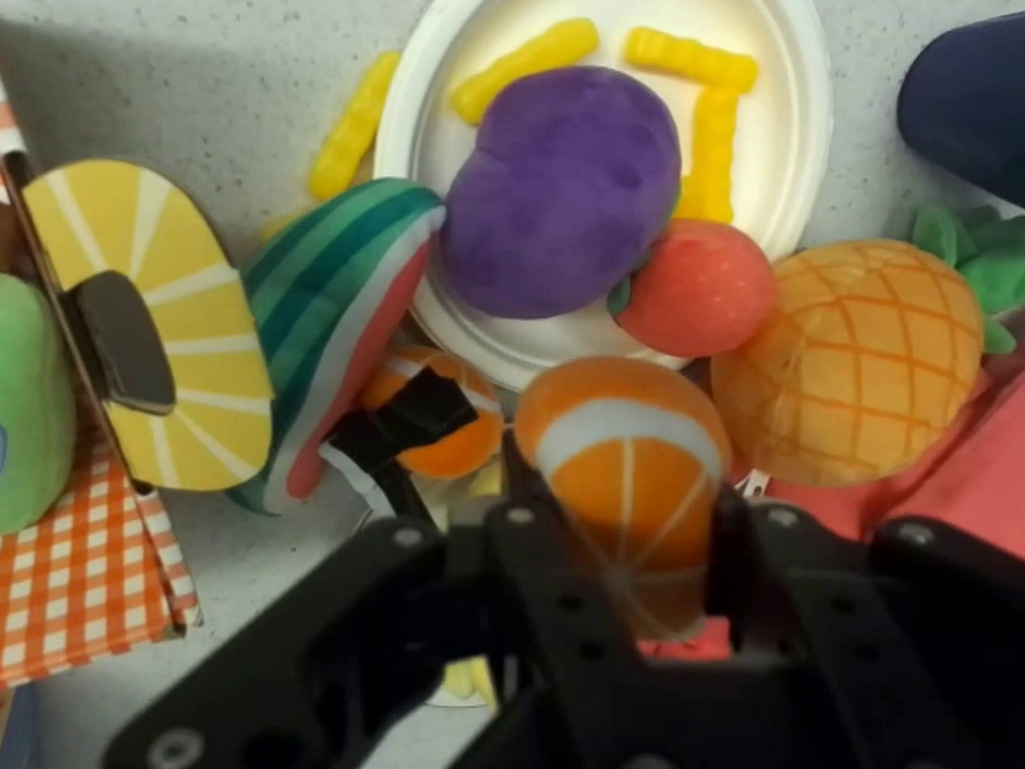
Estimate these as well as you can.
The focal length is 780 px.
Measured from the camera, is the purple plush closer or farther than the toy? farther
In the robot's view, is the pineapple wider than 0.17 m? no
The toy stays put; to reach it, must the white plate seen at (810, 95) move farther from the camera or closer to it? closer
